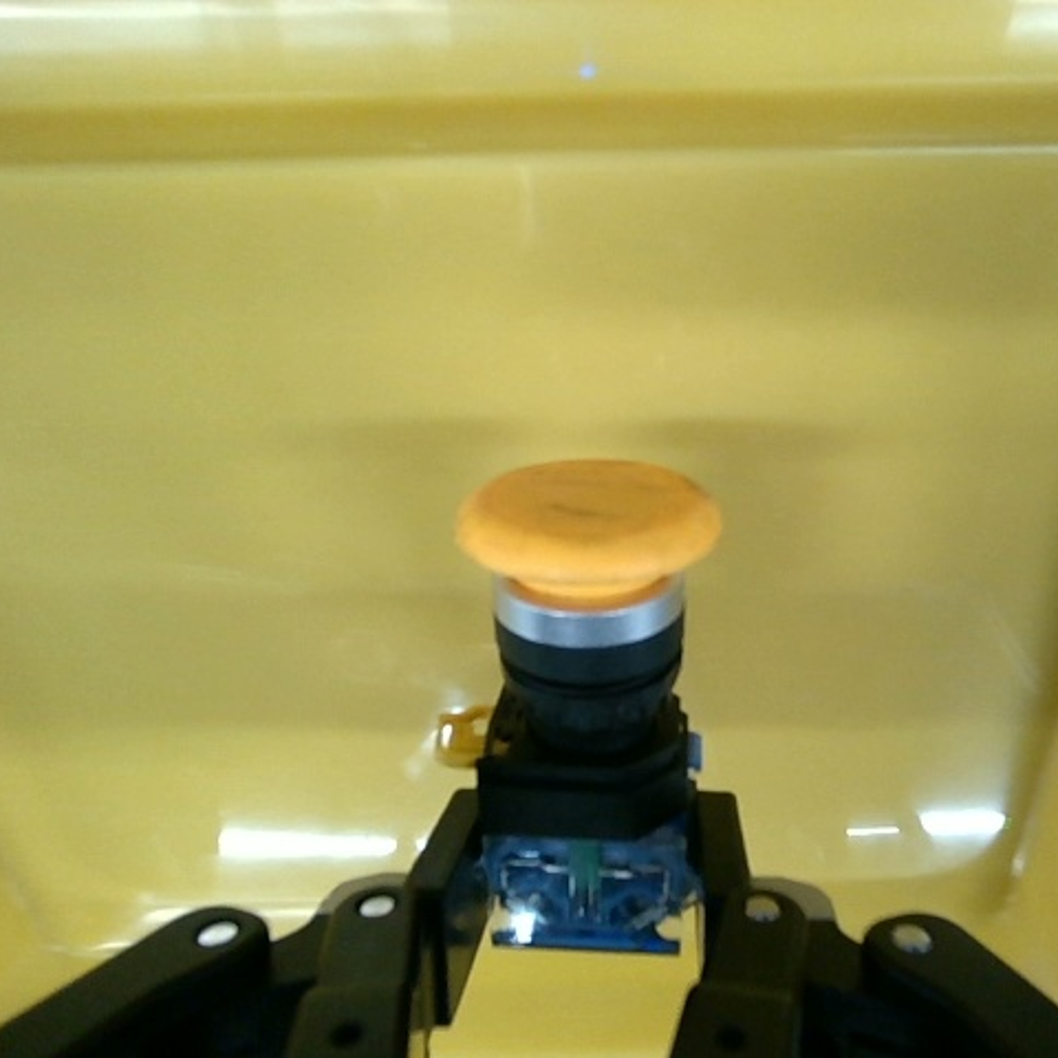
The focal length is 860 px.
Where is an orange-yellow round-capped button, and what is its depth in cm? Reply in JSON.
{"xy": [585, 530], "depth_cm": 12.9}
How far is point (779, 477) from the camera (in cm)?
18.5
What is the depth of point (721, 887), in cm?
12.5
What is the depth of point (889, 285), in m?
0.166
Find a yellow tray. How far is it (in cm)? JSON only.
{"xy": [975, 287], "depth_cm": 16.6}
